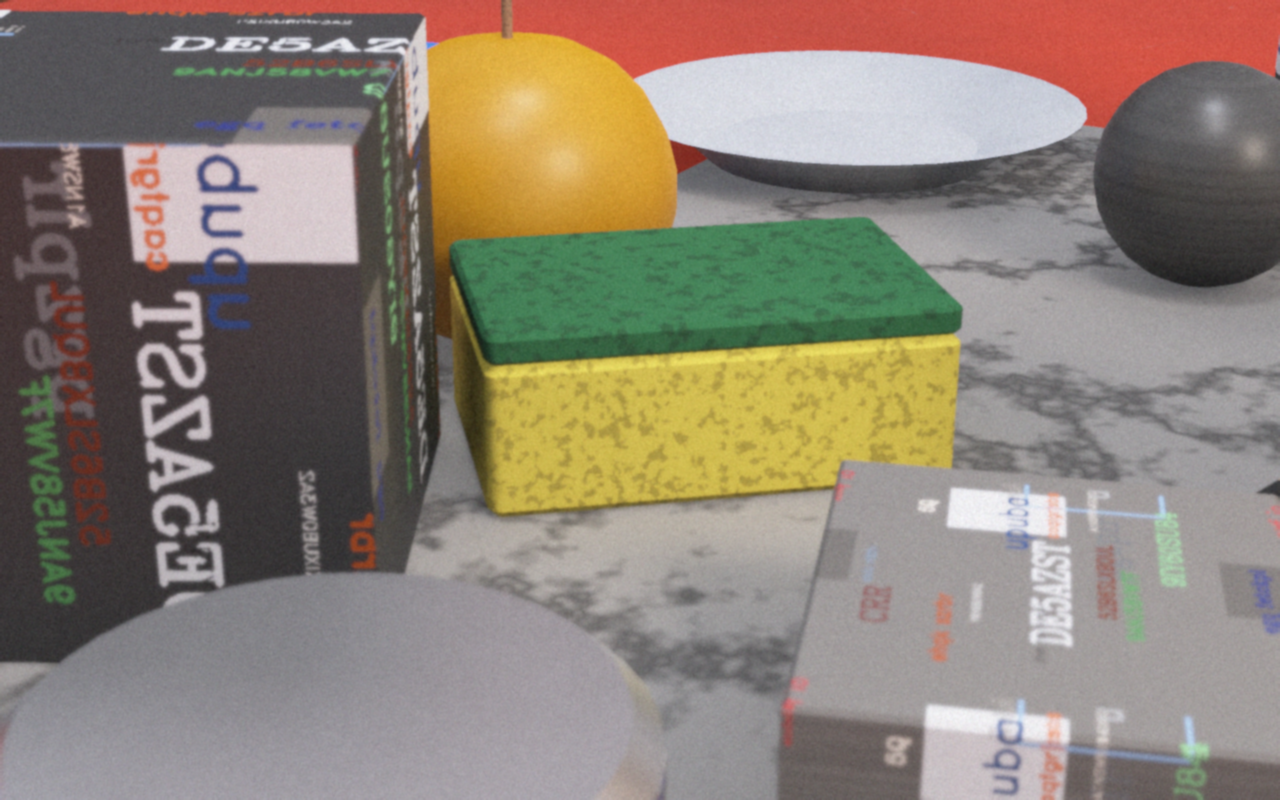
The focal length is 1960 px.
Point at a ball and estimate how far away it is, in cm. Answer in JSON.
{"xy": [1195, 174], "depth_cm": 47.0}
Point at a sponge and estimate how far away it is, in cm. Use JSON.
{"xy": [696, 362], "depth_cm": 37.0}
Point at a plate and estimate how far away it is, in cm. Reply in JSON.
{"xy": [856, 117], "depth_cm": 64.7}
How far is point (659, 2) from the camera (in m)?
0.850
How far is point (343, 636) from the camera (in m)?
0.262
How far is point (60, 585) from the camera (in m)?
0.318
